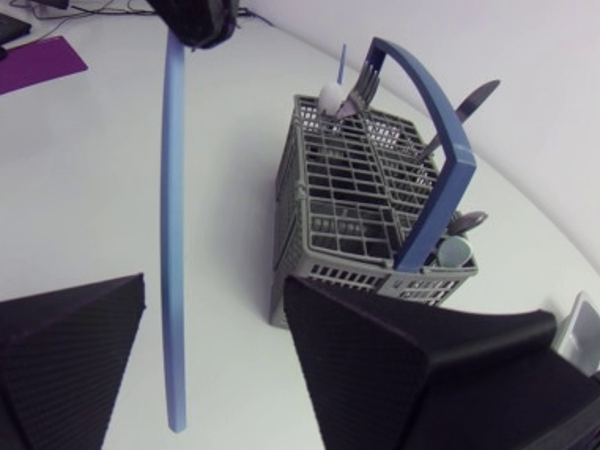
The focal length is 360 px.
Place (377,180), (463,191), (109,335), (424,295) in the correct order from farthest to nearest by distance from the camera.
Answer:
(377,180), (424,295), (463,191), (109,335)

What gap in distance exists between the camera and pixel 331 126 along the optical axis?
13.81 inches

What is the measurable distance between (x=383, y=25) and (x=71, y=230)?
0.735 metres

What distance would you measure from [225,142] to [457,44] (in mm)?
512

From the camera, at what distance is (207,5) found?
0.065 metres

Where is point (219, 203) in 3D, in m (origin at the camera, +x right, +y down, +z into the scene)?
(-0.091, -0.024, 0.401)

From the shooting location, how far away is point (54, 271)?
0.923 feet

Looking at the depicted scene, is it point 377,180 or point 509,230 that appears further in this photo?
point 509,230

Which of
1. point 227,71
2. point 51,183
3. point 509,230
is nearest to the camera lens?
point 51,183

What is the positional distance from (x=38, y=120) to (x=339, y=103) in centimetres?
43.4

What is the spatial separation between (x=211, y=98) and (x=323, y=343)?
54.5cm

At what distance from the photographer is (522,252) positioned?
19.59 inches

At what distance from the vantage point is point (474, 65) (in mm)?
605

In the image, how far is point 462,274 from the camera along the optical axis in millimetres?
256

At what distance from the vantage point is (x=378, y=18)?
70.1 centimetres

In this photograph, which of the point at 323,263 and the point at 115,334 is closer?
the point at 115,334

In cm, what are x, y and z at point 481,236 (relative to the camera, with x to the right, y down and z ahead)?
(27.6, 2.3, 49.4)

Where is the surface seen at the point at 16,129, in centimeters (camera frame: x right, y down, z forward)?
(-40.7, -13.4, 38.7)

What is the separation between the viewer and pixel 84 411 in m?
0.069

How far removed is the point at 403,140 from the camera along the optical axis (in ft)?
1.220

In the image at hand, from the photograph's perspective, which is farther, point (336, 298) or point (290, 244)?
point (290, 244)

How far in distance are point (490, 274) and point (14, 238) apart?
0.583 metres

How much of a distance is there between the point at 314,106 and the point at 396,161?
0.352 feet
